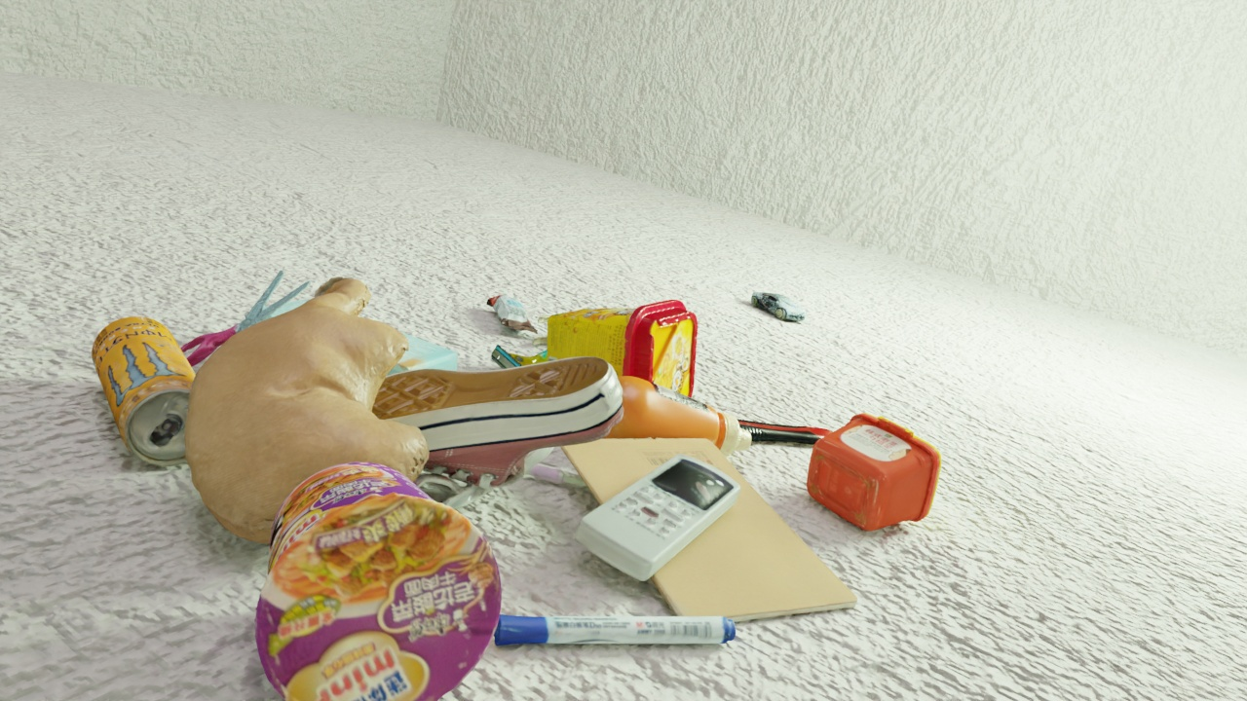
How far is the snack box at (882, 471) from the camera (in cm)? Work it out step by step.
Edges: (808, 471), (940, 471)
Physical size across the line of sight ≈ 11.2 cm
Size in the image = 940 - 808 = 132 px
Focal length ≈ 890 px
Depth = focal length · physical size / size in the image = 890 · 11.2 / 132 = 75.5 cm
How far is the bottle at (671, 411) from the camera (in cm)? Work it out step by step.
Edges: (618, 422), (751, 443)
Physical size across the line of sight ≈ 11.9 cm
Size in the image = √((751 - 618)² + (443 - 422)²) = 135 px
Depth = focal length · physical size / size in the image = 890 · 11.9 / 135 = 78.5 cm
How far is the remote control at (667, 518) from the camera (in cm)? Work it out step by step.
Edges: (603, 560), (712, 466)
Physical size across the line of sight ≈ 10.0 cm
Size in the image = √((712 - 603)² + (560 - 466)²) = 144 px
Depth = focal length · physical size / size in the image = 890 · 10.0 / 144 = 61.8 cm
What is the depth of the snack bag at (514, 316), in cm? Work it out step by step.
Edges: (487, 299), (535, 331)
Physical size across the line of sight ≈ 6.9 cm
Size in the image = √((535 - 487)² + (331 - 299)²) = 58 px
Depth = focal length · physical size / size in the image = 890 · 6.9 / 58 = 105.9 cm
